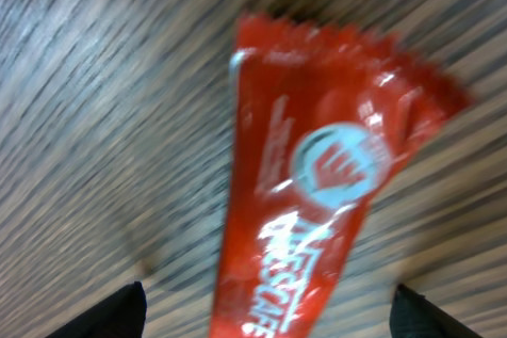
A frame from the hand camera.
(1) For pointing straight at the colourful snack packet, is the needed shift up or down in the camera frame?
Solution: up
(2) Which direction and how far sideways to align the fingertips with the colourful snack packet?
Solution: 1cm to the right
